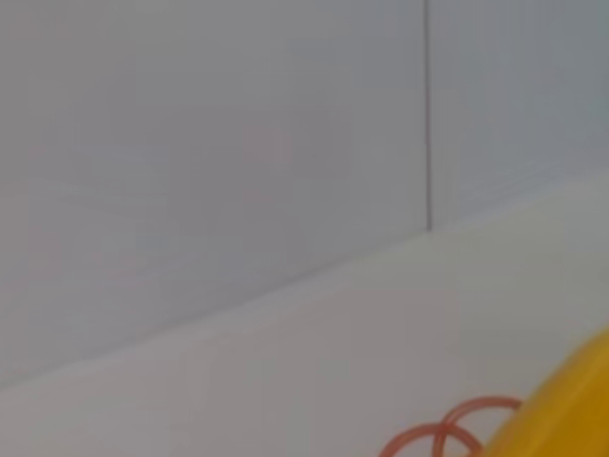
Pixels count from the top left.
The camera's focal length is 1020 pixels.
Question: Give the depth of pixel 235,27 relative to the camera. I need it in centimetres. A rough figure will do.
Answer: 55 cm

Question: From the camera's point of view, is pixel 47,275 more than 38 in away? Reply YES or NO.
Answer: NO

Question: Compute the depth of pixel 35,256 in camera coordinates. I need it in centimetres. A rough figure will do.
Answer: 50 cm

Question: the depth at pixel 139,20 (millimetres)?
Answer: 508 mm

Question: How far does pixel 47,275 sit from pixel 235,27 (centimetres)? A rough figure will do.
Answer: 16 cm

